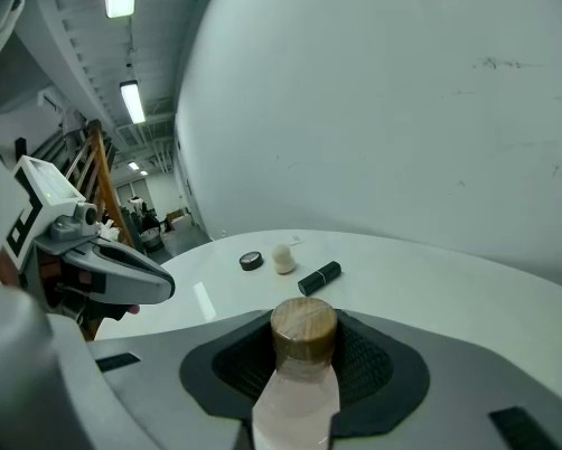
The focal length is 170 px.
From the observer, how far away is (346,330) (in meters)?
0.070

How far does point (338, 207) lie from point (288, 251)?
198mm

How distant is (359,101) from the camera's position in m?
0.266

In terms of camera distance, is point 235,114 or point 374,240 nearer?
point 374,240

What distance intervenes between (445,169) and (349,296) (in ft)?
0.824

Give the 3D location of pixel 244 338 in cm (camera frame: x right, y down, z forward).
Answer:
(-1.7, 4.8, 6.4)

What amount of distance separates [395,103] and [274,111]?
0.372 metres

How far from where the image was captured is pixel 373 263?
0.839ft

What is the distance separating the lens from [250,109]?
592 millimetres

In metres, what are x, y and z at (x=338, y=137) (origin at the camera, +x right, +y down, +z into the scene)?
(0.123, -0.197, 0.339)

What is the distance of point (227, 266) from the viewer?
38.3cm

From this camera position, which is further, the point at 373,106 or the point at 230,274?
the point at 230,274

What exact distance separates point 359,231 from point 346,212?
0.057 metres

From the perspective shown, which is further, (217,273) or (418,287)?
(217,273)

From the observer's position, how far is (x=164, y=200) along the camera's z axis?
4.247 meters

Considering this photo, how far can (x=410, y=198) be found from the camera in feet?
0.833

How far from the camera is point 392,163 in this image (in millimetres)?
263

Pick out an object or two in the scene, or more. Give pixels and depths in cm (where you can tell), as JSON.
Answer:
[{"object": "small bottle", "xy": [296, 401]}, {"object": "round wooden cap", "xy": [305, 331], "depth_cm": 7.1}]
